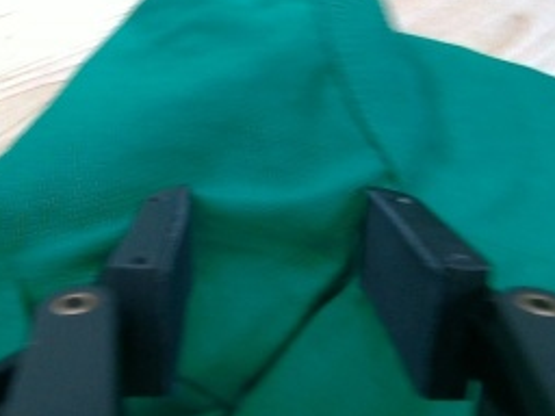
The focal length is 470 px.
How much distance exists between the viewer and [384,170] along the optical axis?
12.0 cm

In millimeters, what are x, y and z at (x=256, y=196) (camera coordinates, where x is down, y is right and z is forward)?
(-3, -5, 110)

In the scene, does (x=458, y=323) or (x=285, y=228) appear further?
(x=285, y=228)

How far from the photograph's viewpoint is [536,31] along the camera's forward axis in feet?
0.575

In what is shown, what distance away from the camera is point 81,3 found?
0.178 meters

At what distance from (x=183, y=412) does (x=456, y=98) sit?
116 millimetres

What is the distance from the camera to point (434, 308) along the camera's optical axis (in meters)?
0.072

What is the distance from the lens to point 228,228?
0.108 meters

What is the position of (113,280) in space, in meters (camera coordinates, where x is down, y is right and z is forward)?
(0.011, -0.025, 0.070)

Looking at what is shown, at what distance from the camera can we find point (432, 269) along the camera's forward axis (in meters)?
0.072

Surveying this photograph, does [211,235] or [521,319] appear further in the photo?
[211,235]

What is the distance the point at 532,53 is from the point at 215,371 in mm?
153

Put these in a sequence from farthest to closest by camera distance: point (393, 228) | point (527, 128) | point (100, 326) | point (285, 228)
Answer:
point (527, 128) > point (285, 228) > point (393, 228) > point (100, 326)

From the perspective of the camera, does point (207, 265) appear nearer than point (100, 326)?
No

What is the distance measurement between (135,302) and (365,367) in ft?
0.161

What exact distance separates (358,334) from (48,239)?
72 mm

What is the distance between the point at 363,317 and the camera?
3.95 inches

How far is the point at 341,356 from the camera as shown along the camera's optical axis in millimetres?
96

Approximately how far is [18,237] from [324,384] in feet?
0.249

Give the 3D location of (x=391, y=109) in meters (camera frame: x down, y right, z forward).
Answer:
(-0.027, 0.031, 0.131)

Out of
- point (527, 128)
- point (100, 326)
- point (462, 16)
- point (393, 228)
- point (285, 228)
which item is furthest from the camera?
point (462, 16)

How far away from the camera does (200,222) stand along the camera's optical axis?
108 mm

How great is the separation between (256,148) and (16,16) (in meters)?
0.127
